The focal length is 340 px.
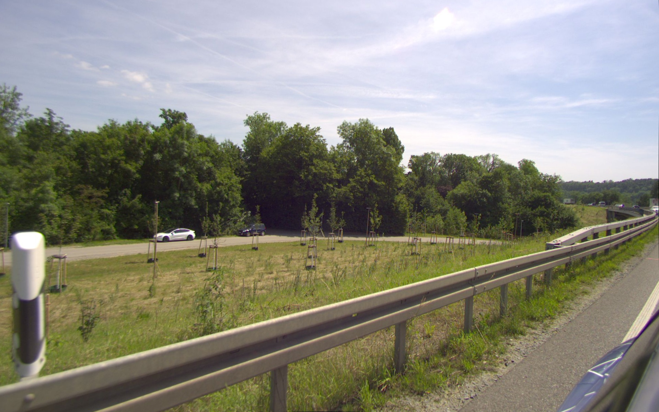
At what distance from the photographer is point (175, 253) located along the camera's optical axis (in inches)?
1289

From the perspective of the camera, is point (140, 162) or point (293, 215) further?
point (293, 215)

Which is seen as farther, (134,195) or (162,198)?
(162,198)

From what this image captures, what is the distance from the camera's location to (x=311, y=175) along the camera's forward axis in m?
57.5

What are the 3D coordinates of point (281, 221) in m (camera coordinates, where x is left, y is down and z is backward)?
(7.74, 3.25, -59.98)

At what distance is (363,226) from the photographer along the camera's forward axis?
5947 centimetres

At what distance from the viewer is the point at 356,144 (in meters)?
60.4

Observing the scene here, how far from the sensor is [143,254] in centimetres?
3094

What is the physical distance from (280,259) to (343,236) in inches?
980

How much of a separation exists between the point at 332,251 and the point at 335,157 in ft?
86.0

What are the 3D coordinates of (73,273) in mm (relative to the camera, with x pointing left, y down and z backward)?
(17690, 4852, -23937)

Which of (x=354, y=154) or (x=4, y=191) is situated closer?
(x=4, y=191)

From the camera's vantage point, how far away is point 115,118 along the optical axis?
40866 millimetres

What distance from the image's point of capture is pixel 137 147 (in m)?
40.0

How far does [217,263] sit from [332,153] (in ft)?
112

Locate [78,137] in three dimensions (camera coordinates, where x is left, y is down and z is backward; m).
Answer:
(36.38, -9.14, -50.29)

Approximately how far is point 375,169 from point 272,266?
3926 cm

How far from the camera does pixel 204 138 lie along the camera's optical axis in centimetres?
4858

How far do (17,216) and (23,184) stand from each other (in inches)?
263

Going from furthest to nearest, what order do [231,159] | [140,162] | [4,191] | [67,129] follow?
[231,159] > [67,129] > [140,162] > [4,191]

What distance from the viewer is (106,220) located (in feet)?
122

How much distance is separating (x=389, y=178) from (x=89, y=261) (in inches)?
1767

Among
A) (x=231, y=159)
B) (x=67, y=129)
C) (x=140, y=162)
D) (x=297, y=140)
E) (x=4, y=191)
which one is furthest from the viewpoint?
(x=231, y=159)
